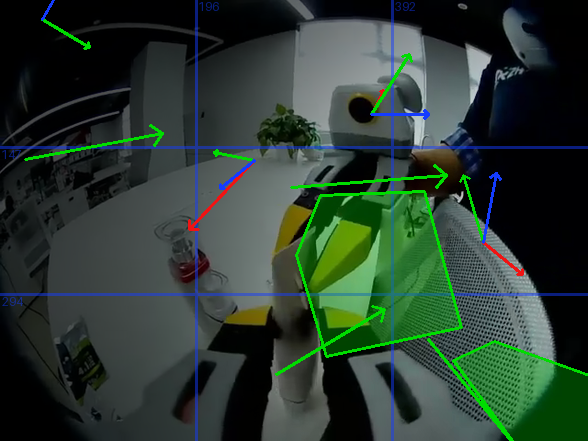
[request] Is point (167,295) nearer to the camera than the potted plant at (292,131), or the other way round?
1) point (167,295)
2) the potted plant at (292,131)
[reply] 1) point (167,295)
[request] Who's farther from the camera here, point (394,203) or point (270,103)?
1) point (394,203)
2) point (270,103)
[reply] 2) point (270,103)
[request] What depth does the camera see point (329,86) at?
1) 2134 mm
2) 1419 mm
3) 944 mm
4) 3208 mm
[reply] 1) 2134 mm
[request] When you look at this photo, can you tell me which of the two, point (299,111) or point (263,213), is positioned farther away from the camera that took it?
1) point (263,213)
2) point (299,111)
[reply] 2) point (299,111)
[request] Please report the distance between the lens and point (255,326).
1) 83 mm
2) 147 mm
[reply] 1) 83 mm
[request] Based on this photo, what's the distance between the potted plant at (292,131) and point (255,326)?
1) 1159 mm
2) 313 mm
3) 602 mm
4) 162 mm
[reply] 1) 1159 mm
